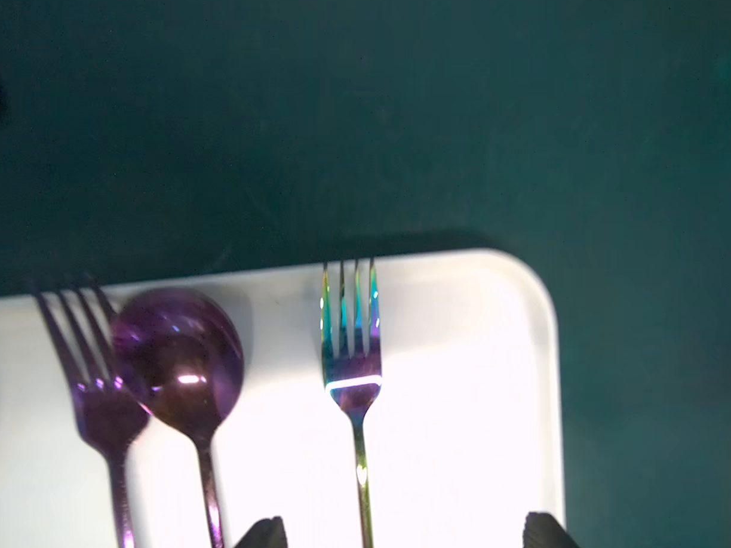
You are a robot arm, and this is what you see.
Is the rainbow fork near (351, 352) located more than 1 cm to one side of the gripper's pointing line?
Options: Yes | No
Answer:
Yes
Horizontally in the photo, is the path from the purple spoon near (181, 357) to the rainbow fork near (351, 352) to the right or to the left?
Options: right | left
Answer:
right
